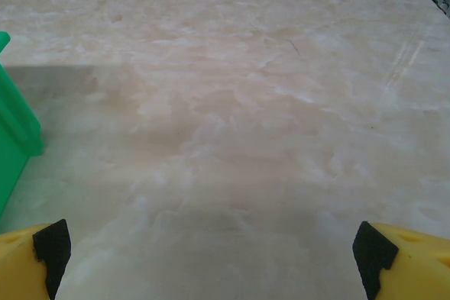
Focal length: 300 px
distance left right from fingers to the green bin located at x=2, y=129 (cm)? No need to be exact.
It comes to 12 centimetres left.

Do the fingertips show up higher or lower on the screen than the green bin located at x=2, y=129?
In the 2D image, the fingertips appear lower than the green bin located at x=2, y=129.

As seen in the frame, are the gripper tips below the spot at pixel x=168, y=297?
No.

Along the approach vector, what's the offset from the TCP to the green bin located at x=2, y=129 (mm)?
Around 93 millimetres to go.

